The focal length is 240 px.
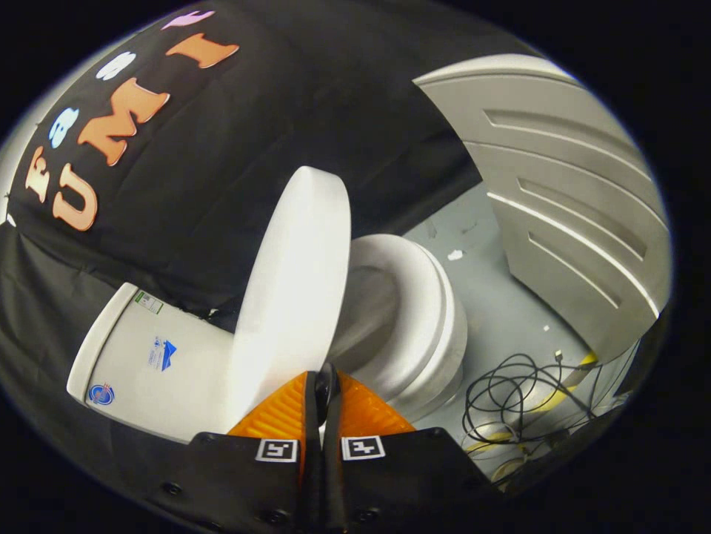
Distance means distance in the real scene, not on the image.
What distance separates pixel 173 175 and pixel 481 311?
119.1 cm

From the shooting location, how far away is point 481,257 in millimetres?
725

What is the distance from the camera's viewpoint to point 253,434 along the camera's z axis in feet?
0.22

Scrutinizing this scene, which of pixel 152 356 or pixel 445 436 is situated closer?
pixel 445 436

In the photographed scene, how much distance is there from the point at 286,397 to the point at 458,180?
1188 mm

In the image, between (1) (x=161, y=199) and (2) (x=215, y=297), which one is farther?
(2) (x=215, y=297)

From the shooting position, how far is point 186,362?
0.39 metres

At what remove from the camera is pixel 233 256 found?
3.262 feet

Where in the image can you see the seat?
(413, 319)

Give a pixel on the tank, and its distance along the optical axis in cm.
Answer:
(150, 363), 30.8 cm

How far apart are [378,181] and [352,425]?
99.4 cm

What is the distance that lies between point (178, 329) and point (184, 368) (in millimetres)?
124

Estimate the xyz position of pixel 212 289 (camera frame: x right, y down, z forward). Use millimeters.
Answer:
(-728, 129, 1088)

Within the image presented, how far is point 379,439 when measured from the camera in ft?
0.21

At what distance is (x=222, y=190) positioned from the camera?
0.80 metres

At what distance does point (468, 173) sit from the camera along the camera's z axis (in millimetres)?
1003

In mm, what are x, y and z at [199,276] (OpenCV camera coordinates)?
(-757, 46, 1010)

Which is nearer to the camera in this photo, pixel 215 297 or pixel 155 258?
pixel 155 258

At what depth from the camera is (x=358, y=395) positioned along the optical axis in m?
0.10
